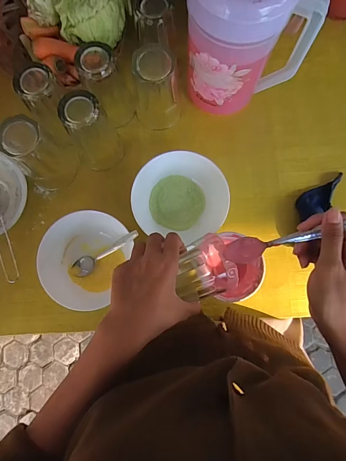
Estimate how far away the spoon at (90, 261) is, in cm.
48.1
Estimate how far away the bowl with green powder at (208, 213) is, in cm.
49.2
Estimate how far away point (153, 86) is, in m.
0.46
